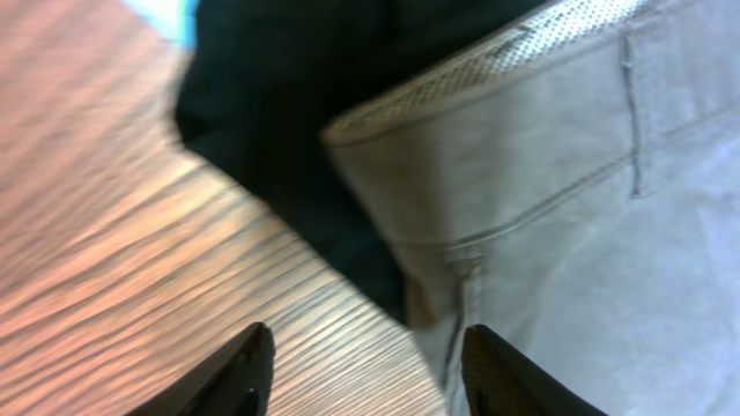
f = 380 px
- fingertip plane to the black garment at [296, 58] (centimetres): 5.9
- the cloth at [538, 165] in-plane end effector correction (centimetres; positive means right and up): (+6.7, +2.5)
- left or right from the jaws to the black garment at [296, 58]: left
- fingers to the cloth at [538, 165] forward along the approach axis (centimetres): 6.8
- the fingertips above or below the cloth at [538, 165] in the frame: below
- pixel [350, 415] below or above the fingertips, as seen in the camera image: below
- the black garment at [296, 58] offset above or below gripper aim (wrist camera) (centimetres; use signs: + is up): +6.4
